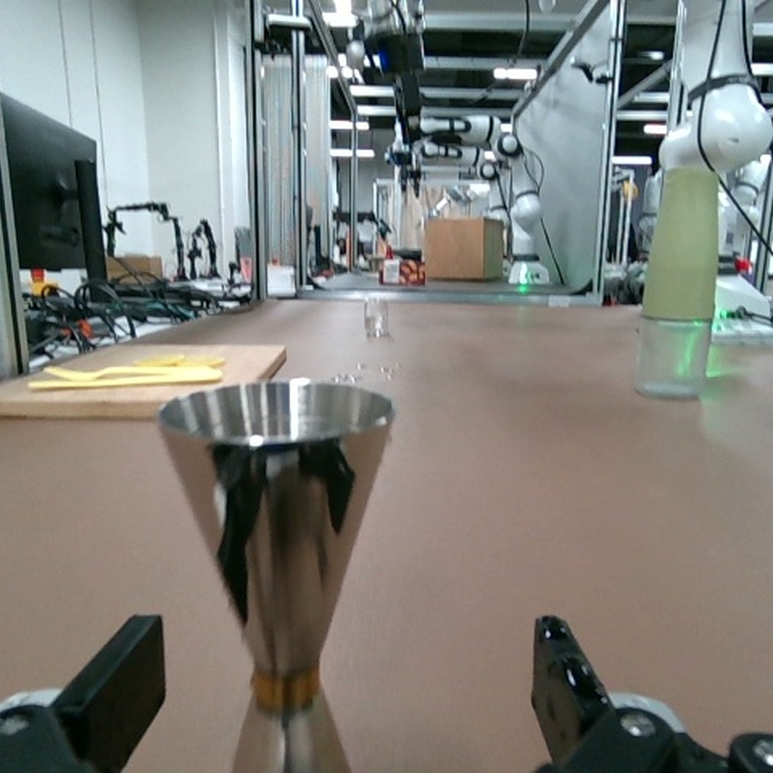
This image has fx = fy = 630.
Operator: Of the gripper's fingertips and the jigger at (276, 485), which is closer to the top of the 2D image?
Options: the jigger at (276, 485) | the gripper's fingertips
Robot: the jigger at (276, 485)
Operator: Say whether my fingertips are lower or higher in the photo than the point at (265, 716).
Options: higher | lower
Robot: higher
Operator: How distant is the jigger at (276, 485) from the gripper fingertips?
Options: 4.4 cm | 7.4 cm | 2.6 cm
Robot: 7.4 cm
